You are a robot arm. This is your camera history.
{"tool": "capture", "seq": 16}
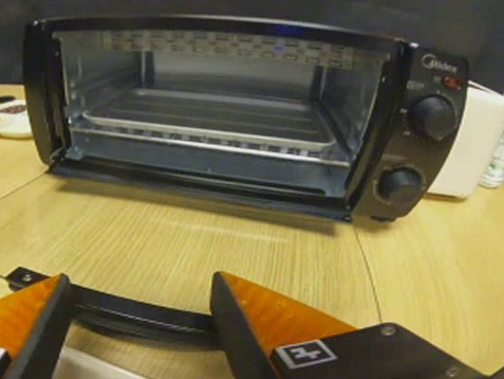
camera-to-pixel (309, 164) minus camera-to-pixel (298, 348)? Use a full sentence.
Pixel (309, 164) is farther from the camera than pixel (298, 348) by 0.23 m.
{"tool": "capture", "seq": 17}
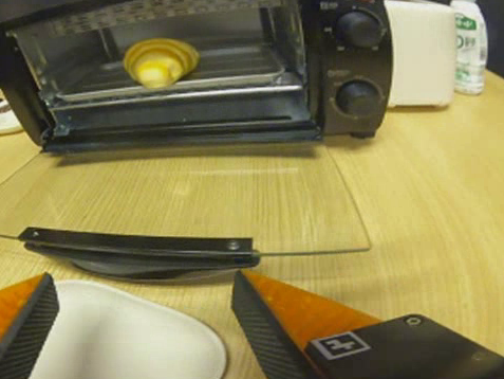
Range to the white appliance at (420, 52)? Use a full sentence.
Measured from the camera, the white appliance at (420, 52) is 0.34 m away.
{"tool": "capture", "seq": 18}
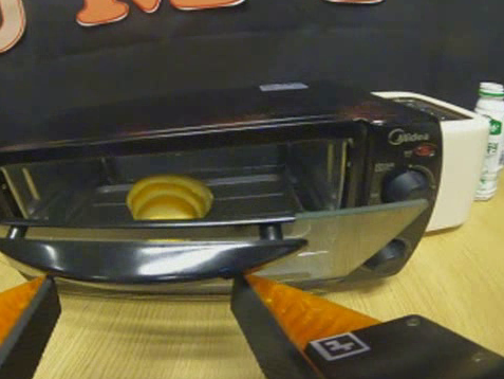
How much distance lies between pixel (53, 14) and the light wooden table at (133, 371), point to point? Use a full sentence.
The actual distance between pixel (53, 14) and the light wooden table at (133, 371) is close to 0.80 m.
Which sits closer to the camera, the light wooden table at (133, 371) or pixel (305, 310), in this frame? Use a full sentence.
Comparing the light wooden table at (133, 371) with pixel (305, 310), the nearer to the camera is pixel (305, 310).
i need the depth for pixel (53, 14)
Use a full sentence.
The camera is separated from pixel (53, 14) by 0.57 m.
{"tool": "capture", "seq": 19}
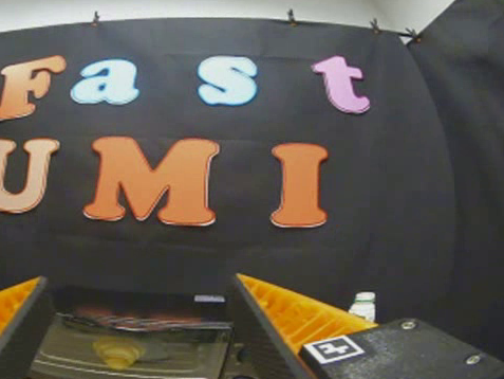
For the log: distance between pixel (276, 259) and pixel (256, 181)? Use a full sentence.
The straight-line distance between pixel (276, 259) and pixel (256, 181) is 0.25 m.
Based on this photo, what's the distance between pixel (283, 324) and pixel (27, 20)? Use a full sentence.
Pixel (283, 324) and pixel (27, 20) are 2.46 m apart.
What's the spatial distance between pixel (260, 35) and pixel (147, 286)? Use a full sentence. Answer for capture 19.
Taking depth into account, pixel (260, 35) and pixel (147, 286) are 0.98 m apart.
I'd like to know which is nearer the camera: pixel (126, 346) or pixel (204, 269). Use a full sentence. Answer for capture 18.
Of pixel (126, 346) and pixel (204, 269), nearest the camera position is pixel (204, 269).
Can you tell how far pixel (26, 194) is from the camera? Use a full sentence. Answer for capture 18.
Seen from the camera, pixel (26, 194) lies at a depth of 0.27 m.
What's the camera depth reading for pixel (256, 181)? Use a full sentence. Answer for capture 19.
In camera coordinates, pixel (256, 181) has a depth of 0.94 m.
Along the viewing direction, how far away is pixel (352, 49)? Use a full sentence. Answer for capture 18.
Seen from the camera, pixel (352, 49) lies at a depth of 0.67 m.
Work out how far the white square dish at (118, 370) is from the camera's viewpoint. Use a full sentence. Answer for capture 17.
The range from the camera to the white square dish at (118, 370) is 0.16 m.
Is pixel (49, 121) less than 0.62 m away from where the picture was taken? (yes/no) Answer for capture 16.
yes
